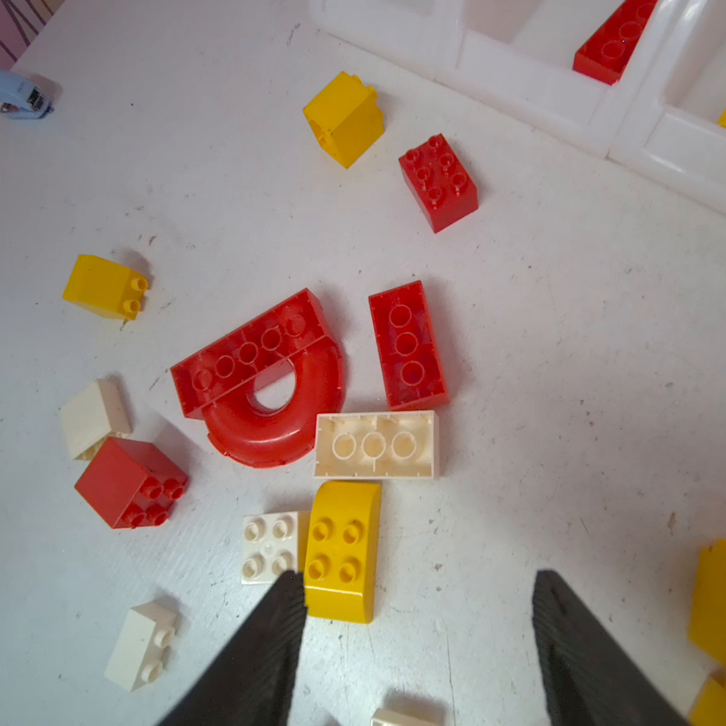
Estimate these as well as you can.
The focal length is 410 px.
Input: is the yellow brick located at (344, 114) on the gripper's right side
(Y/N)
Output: N
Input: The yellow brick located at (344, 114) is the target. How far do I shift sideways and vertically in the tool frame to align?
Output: left: 1.9 inches, up: 4.1 inches
